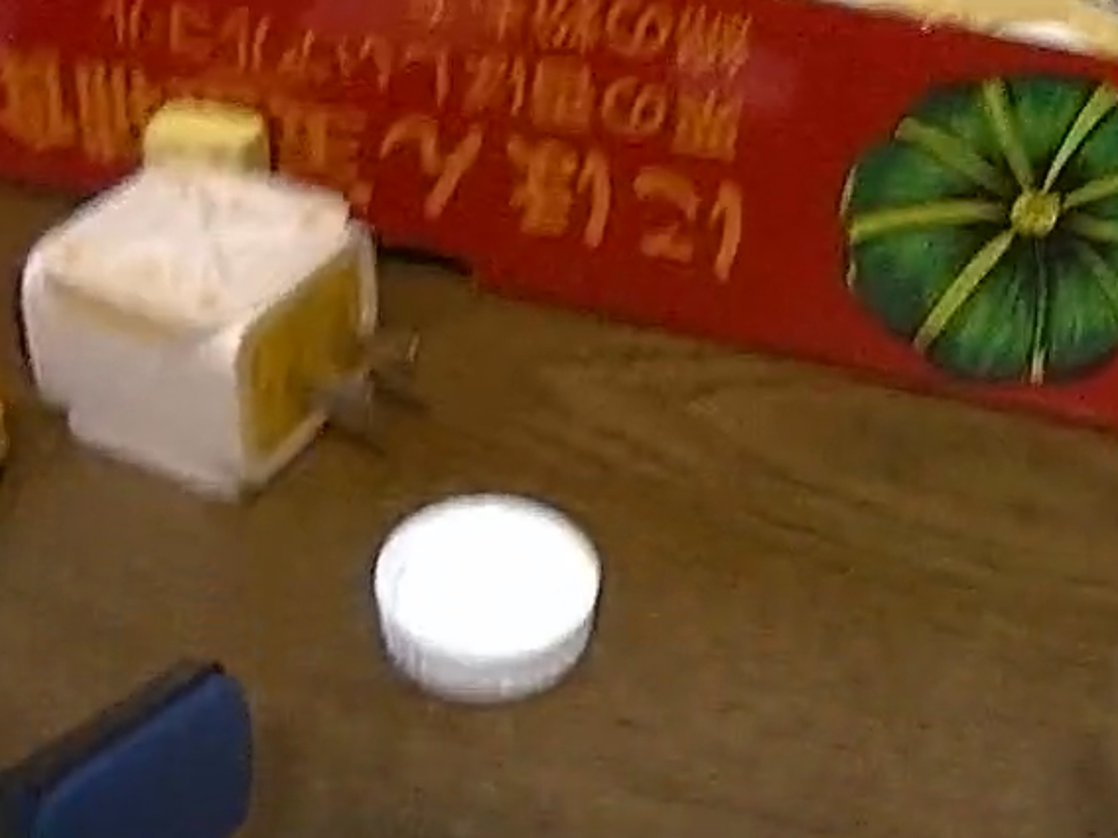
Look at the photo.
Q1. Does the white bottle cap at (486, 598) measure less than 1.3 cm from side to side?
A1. no

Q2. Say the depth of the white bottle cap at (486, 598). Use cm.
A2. 19 cm

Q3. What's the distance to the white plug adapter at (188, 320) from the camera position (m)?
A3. 0.20 m

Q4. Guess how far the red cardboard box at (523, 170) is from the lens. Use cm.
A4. 25 cm

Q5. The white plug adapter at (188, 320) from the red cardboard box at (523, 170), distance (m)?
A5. 0.07 m

